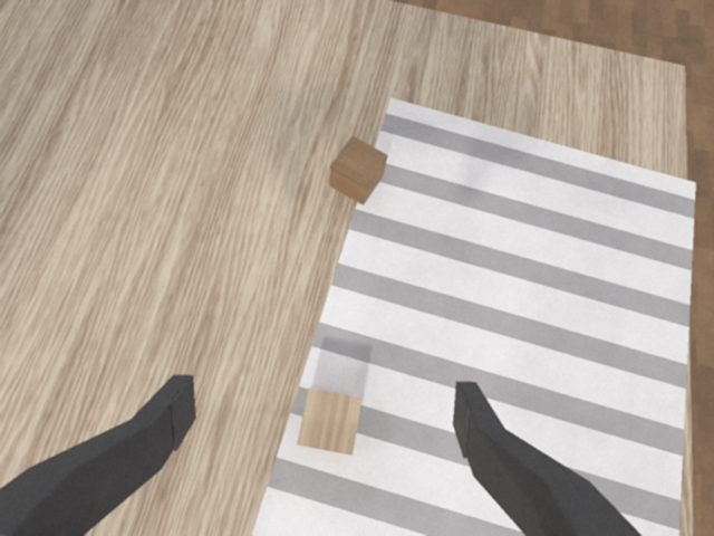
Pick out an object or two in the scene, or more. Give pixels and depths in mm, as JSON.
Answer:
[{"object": "cube", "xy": [329, 421], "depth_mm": 240}, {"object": "block", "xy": [357, 170], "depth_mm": 289}]

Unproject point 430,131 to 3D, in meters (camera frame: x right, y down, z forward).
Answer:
(0.050, -0.094, 0.332)

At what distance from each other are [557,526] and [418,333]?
183 mm

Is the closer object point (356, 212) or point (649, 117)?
point (356, 212)

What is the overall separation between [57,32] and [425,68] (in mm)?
260

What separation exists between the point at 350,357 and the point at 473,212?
123mm

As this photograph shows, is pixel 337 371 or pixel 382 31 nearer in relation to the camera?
pixel 337 371

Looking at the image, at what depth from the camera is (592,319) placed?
0.968 feet

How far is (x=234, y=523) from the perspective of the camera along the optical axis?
247 millimetres

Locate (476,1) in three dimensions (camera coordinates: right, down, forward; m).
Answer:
(0.352, -0.780, 1.423)

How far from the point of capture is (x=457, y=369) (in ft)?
0.918

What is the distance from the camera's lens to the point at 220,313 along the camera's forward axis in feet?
0.925

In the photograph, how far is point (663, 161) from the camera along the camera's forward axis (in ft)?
1.105

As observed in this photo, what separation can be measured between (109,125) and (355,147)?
164 mm

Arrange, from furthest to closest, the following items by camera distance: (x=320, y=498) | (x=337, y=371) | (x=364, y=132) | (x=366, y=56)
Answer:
(x=366, y=56), (x=364, y=132), (x=337, y=371), (x=320, y=498)

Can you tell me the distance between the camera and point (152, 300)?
28.2cm

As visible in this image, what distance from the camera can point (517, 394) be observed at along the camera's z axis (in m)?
0.277

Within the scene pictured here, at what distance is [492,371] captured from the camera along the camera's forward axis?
281 mm
